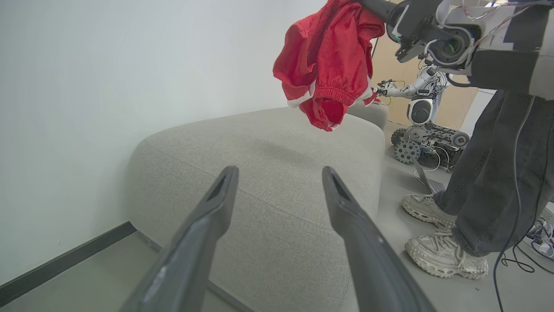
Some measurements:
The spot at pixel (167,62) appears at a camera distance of 49.3 centimeters.
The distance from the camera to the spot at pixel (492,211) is 57.2 centimeters.
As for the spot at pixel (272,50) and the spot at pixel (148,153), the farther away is the spot at pixel (272,50).
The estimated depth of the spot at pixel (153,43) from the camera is 44.8 centimeters.
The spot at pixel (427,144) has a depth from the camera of 158.2 centimeters.
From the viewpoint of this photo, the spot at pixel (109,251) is 52.6 centimeters away.
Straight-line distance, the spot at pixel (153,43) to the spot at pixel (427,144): 181.9 centimeters.
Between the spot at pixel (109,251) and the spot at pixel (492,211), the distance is 106.0 centimeters.
